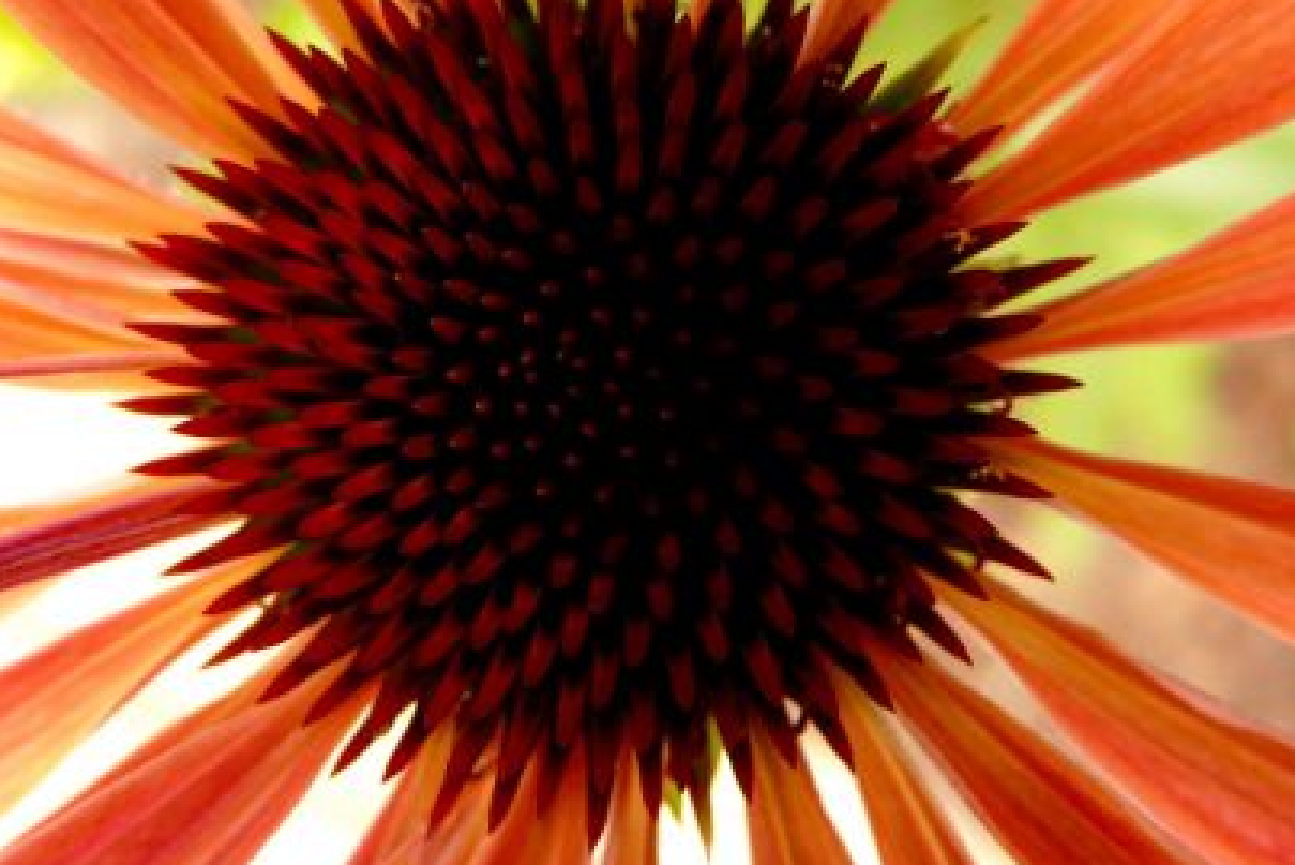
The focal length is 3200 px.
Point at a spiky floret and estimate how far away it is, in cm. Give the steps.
Position in the image: (592, 377)
Endpoints: (149, 249), (1017, 487)
Apparent size = sqrt((1017 - 149)^2 + (487 - 249)^2) = 900 px
Real size ≈ 3.4 cm
Distance from the camera = focal length * real size / apparent size = 3200 * 3.4 / 900 = 12.1 cm
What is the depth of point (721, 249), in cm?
11.9
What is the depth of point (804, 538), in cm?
12.2
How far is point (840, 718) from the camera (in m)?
0.125
